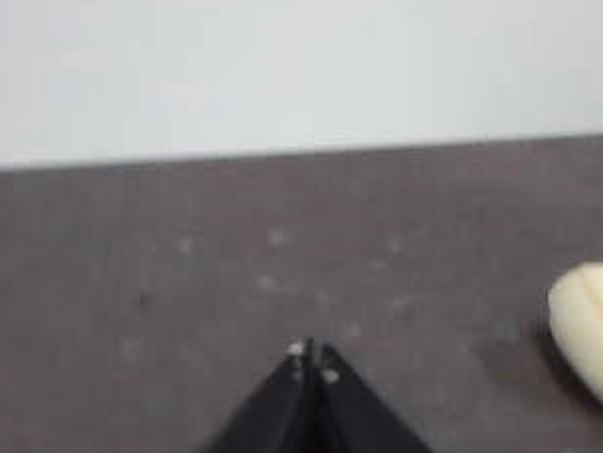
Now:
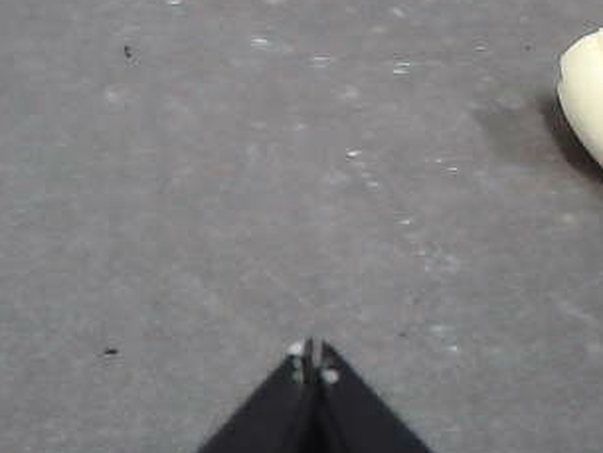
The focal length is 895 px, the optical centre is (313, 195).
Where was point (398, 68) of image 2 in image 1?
[397, 303]
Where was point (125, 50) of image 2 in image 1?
[140, 300]
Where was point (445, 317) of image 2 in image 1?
out of view
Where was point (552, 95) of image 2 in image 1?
[544, 328]
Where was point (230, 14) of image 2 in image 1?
[238, 257]
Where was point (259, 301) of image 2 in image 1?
out of view
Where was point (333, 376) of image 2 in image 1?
on the gripper
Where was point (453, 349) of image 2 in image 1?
out of view
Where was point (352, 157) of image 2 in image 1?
hidden
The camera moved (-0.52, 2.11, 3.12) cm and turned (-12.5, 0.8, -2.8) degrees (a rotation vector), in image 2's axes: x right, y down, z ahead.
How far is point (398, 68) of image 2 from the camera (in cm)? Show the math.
Same point in image 1: (397, 303)
Lens distortion: small
With the camera's turn undone = (397, 303) rotated by (12.5, -0.8, 2.8) degrees = (384, 111)
Disparity in y = 111 - 68 = 43 px
Pixels from centre = 111 - 195 = -84 px
Depth = (focal length * move down - pixels from centre * move ahead) / disparity = (895 * 2.11 - (-84) * 3.12) / 43 = (1888.45 - (-262.08)) / 43 = 2150.53 / 43 = 50.0 cm
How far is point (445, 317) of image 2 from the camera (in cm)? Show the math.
Same point in image 1: out of view, so can't triangulate
Depth: about 32.3 cm
